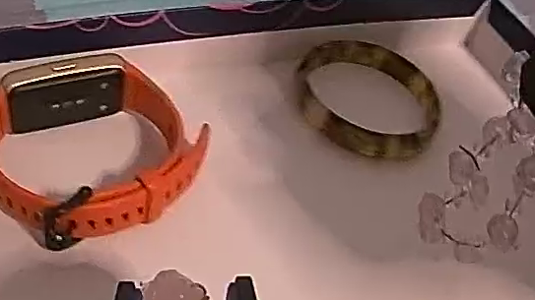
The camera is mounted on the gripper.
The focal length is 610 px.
How far away from the viewer does the orange watch sit? 19.8cm.
Set the gripper width for the orange watch: how wide is it? 6.8cm.
Please compute the straight-line distance between the orange watch at (57, 93) and the small pink charm at (172, 293). 9.2cm.
